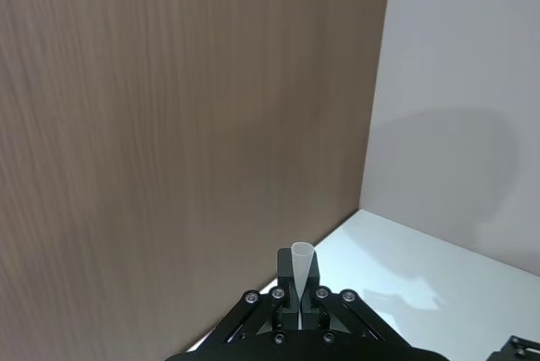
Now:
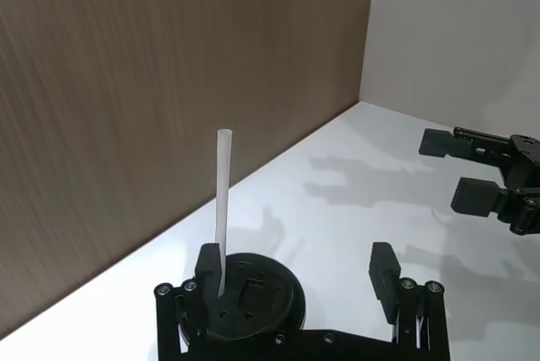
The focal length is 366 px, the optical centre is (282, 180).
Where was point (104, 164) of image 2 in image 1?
[133, 303]
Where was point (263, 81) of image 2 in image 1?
[276, 207]
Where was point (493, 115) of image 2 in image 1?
[486, 233]
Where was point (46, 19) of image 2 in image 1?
[105, 195]
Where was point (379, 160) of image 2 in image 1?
[381, 276]
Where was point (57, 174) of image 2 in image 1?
[93, 319]
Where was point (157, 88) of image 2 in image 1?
[186, 231]
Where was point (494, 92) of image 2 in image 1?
[485, 213]
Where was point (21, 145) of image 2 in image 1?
[68, 299]
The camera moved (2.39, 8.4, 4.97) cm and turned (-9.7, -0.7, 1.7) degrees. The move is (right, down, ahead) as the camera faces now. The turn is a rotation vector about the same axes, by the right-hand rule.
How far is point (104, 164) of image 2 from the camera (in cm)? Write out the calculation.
Match in image 1: (133, 303)
Lens distortion: small
With the camera's turn undone = (133, 303) rotated by (9.7, 0.7, -1.7) degrees = (147, 241)
Parallax in y = 241 - 164 = 77 px
Pixels from centre = 241 - 180 = 61 px
Depth = (focal length * move down - pixels from centre * move ahead) / parallax = (366 * 8.4 - 61 * 4.97) / 77 = (3074.4 - 303.17) / 77 = 2771.23 / 77 = 36.0 cm
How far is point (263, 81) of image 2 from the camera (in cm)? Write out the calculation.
Match in image 1: (276, 207)
Lens distortion: small
With the camera's turn undone = (276, 207) rotated by (9.7, 0.7, -1.7) degrees = (280, 145)
Parallax in y = 145 - 81 = 64 px
Pixels from centre = 145 - 180 = -35 px
Depth = (focal length * move down - pixels from centre * move ahead) / parallax = (366 * 8.4 - (-35) * 4.97) / 64 = (3074.4 - (-173.95)) / 64 = 3248.35 / 64 = 50.8 cm
